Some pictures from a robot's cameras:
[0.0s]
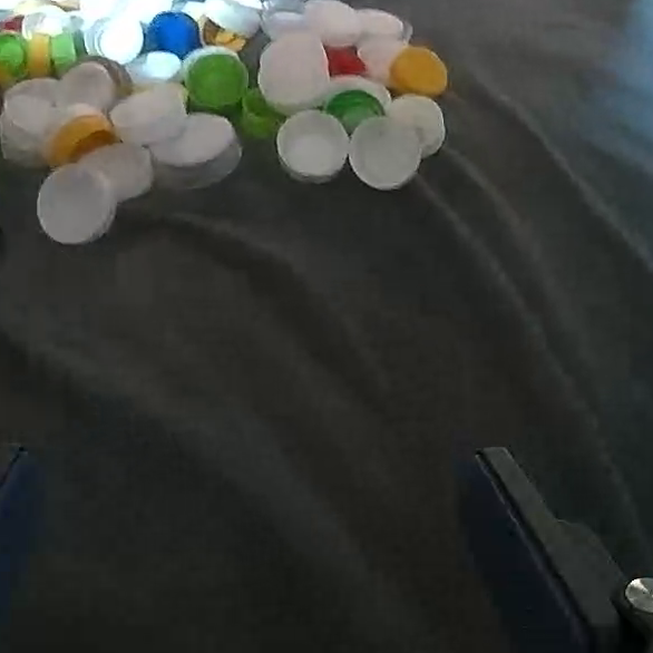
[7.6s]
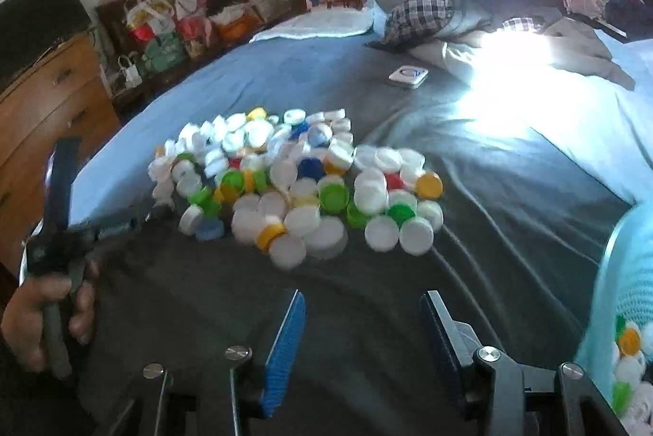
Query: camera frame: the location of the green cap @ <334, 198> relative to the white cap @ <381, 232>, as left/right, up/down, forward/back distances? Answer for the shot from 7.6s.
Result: 45 mm to the left; 33 mm up; 29 mm forward
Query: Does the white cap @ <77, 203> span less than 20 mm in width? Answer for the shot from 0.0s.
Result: No
